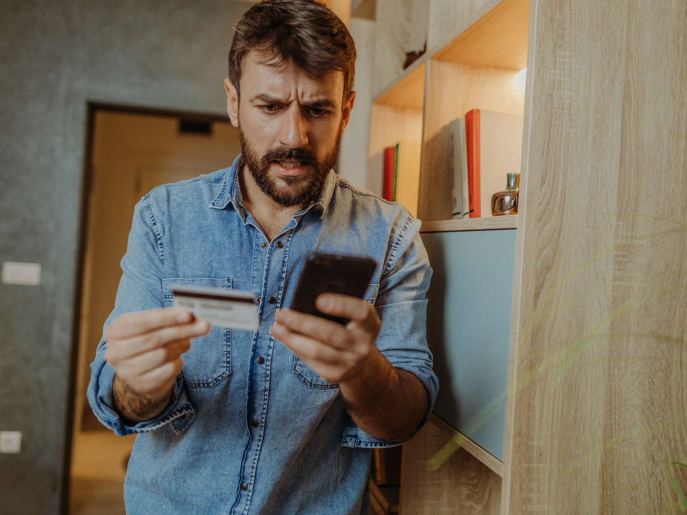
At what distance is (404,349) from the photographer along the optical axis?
950 millimetres

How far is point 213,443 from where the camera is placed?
919mm

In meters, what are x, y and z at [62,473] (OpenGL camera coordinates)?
(-1.34, -1.03, -2.31)

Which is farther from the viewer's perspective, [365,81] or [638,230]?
[365,81]

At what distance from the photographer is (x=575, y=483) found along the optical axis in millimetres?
782

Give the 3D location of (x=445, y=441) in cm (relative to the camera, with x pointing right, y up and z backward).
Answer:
(23, -41, -114)

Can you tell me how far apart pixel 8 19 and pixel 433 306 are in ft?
7.80

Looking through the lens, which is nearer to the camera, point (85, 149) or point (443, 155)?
point (443, 155)

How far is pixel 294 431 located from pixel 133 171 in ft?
11.6

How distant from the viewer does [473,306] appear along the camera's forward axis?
1.00m

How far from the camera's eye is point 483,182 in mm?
1078

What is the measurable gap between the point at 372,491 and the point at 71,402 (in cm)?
159

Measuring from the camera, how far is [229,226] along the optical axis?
98cm

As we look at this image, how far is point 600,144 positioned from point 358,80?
4.69ft

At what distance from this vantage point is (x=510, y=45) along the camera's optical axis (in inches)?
44.2

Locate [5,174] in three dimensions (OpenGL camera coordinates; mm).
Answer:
(-1578, 388, -2248)

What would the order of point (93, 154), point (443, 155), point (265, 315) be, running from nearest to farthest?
point (265, 315), point (443, 155), point (93, 154)

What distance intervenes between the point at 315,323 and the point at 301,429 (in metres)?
0.39

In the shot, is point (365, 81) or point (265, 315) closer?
point (265, 315)

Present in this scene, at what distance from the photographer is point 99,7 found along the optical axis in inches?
90.9

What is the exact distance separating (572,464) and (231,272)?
0.66 m

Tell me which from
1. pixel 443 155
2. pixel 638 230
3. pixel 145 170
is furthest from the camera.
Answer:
pixel 145 170

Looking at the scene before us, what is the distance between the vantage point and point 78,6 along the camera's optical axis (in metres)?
2.29
